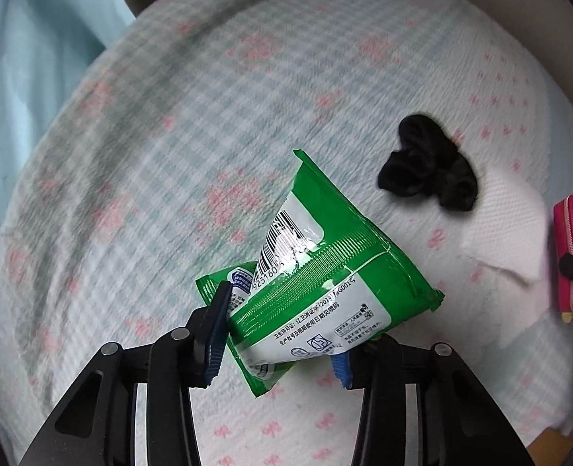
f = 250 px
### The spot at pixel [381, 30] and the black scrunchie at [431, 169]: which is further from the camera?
spot at pixel [381, 30]

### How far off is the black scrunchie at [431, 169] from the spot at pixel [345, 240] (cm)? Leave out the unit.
9

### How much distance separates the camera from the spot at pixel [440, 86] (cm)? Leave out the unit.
15

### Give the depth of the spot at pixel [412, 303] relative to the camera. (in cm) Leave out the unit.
6

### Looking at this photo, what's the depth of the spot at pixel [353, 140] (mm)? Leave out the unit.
154

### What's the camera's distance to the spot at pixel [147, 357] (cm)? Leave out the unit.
7

